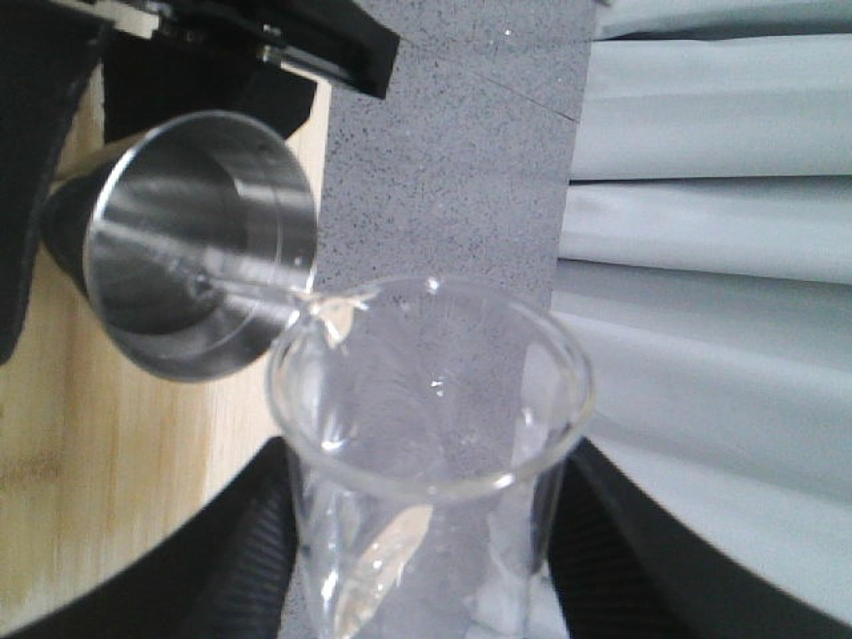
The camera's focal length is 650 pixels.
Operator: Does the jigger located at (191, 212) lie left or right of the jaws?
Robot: left
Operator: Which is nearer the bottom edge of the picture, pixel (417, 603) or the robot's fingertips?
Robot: pixel (417, 603)
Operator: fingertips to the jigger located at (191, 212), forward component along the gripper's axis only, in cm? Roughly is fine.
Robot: around 3 cm
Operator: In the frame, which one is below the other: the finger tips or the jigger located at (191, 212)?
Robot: the finger tips
